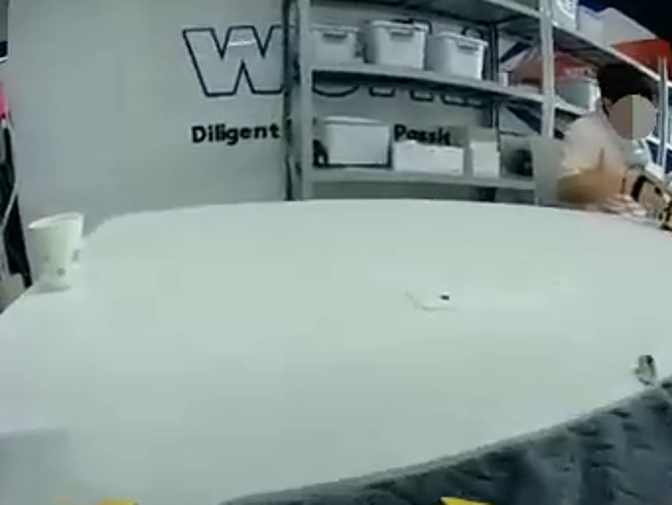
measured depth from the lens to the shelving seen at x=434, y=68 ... 2.42 m
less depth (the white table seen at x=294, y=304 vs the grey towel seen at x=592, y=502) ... the grey towel
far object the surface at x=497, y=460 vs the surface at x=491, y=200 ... the surface at x=491, y=200
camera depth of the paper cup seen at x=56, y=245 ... 0.43 m
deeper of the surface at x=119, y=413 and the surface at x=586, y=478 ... the surface at x=119, y=413
